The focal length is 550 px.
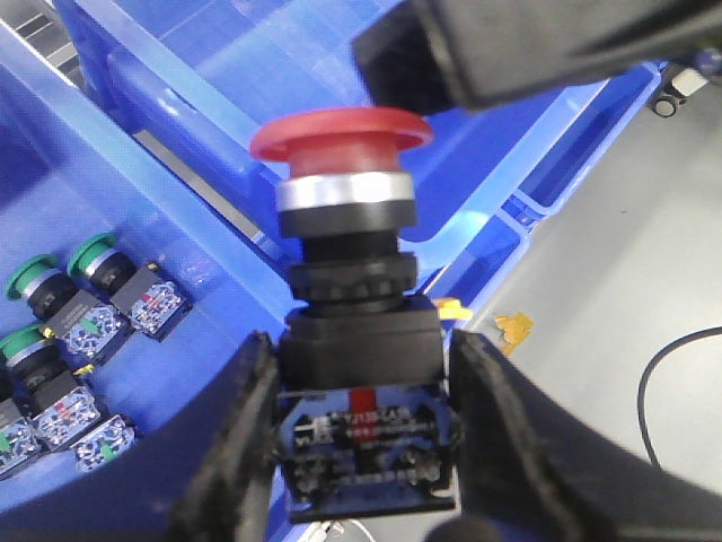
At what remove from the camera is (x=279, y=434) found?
0.104 m

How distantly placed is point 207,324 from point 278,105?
0.196 metres

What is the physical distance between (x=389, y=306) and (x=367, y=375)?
14 mm

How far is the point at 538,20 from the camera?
10.1 cm

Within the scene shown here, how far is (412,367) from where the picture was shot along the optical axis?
0.342ft

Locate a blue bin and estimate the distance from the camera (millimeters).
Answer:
[170, 203], 261 millimeters

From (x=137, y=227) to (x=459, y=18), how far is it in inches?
11.68

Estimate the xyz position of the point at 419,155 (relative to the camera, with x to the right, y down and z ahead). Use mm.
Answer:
(50, -81, 484)

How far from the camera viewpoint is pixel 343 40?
1.668ft

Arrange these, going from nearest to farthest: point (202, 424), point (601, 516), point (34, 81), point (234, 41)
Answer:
point (601, 516)
point (202, 424)
point (34, 81)
point (234, 41)

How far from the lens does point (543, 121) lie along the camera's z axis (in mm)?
340

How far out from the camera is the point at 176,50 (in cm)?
44.2

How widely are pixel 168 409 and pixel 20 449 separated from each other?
0.275 ft

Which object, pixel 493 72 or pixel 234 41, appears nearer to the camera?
pixel 493 72

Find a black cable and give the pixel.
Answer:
(642, 395)

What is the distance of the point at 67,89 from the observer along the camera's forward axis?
0.270 m

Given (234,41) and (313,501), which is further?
(234,41)

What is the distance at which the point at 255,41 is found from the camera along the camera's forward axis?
19.35 inches

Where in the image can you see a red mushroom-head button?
[340, 134]

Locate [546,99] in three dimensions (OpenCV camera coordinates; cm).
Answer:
(11.9, -9.5, 36.1)
